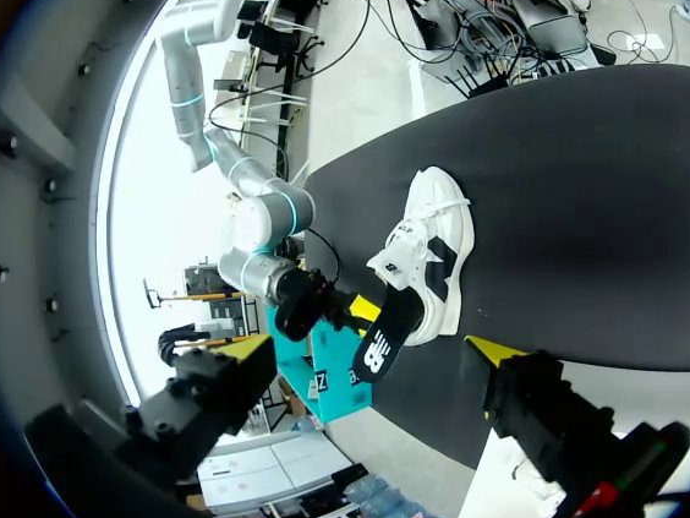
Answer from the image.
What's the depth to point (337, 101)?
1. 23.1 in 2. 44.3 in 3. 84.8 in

3

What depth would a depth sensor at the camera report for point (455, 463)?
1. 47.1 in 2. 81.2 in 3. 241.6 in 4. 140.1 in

1

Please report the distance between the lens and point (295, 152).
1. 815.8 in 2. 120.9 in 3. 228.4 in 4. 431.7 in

2

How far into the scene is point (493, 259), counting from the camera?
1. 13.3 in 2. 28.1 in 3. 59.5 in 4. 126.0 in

1

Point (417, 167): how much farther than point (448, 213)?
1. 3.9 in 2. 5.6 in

1

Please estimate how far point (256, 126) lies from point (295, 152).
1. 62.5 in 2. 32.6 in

2

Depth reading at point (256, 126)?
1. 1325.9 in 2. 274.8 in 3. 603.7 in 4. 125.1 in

4

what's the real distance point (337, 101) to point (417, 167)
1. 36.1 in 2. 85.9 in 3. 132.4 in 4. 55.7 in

2

